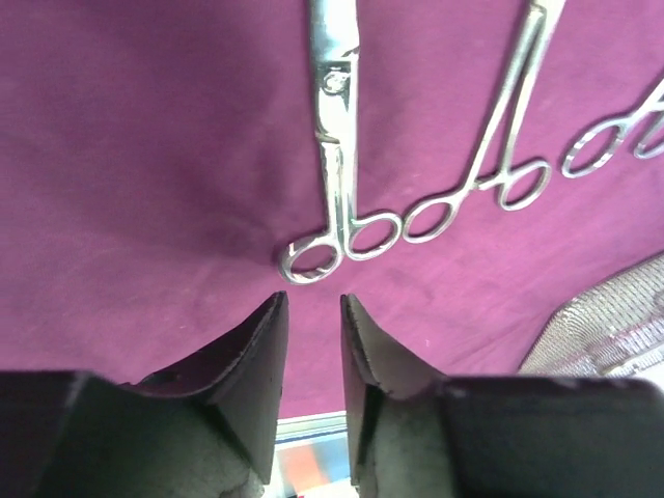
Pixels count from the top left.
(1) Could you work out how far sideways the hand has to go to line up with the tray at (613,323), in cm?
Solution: right 24.3
